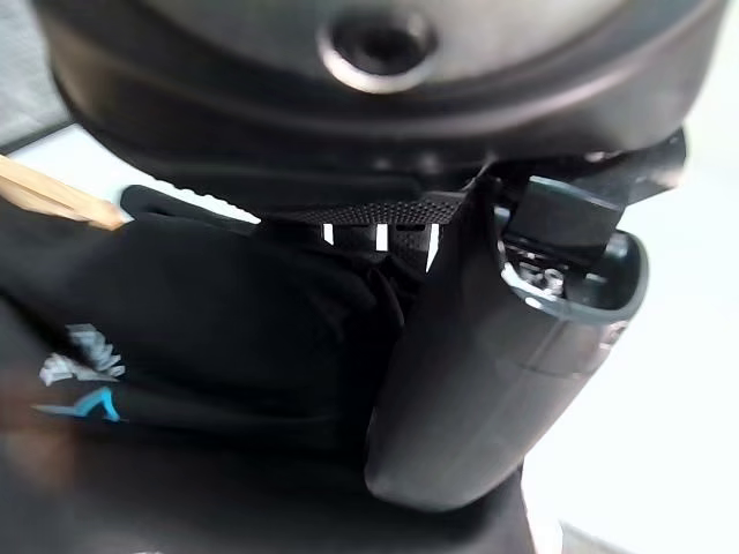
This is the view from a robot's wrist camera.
> Not the pixel distance, the real one: how far is the spot at pixel (494, 367) from the spot at pixel (416, 463), in centimeters? Answer in JSON.
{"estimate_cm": 3.7}
> checking depth order, the spot at pixel (211, 20) or the spot at pixel (96, 264) nearer the camera? Answer in JSON.
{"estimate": "spot at pixel (211, 20)"}
> The spot at pixel (422, 395) closer than the spot at pixel (368, 225)? Answer in JSON.
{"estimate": true}
